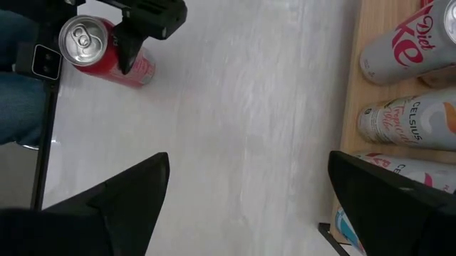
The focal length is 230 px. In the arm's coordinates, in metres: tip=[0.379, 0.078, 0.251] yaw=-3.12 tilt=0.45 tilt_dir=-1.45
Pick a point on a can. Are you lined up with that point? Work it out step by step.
Can: pixel (414, 50)
Where the gripper would land: (241, 153)
Error right in the image ~ 0.166 m
Error up in the image ~ 0.104 m
Image right, in the arm's axes = (cos(yaw), sin(yaw)) = (cos(-3.12), sin(-3.12)) = (-1.000, -0.022)
Image up, in the arm's axes = (-sin(yaw), cos(yaw)) = (0.022, -1.000)
Move = error right * image right + error up * image up = 0.166 * (-1.000, -0.022) + 0.104 * (0.022, -1.000) = (-0.164, -0.108) m
Goal = tip + move = (0.379, 0.078) + (-0.164, -0.108) = (0.215, -0.030) m
Distance to move = sqrt((-0.164)**2 + (-0.108)**2) = 0.196 m
Lined up (within 0.02 m)? 0.196 >= 0.02, so no
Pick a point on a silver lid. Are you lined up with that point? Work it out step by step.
Silver lid: pixel (83, 36)
Where the gripper would land: (241, 153)
Error right in the image ~ -0.161 m
Error up in the image ~ 0.120 m
Image right, in the arm's axes = (cos(yaw), sin(yaw)) = (cos(-3.12), sin(-3.12)) = (-1.000, -0.022)
Image up, in the arm's axes = (-sin(yaw), cos(yaw)) = (0.022, -1.000)
Move = error right * image right + error up * image up = -0.161 * (-1.000, -0.022) + 0.120 * (0.022, -1.000) = (0.164, -0.116) m
Goal = tip + move = (0.379, 0.078) + (0.164, -0.116) = (0.543, -0.038) m
Distance to move = sqrt(0.164**2 + (-0.116)**2) = 0.201 m
Lined up (within 0.02 m)? 0.201 >= 0.02, so no
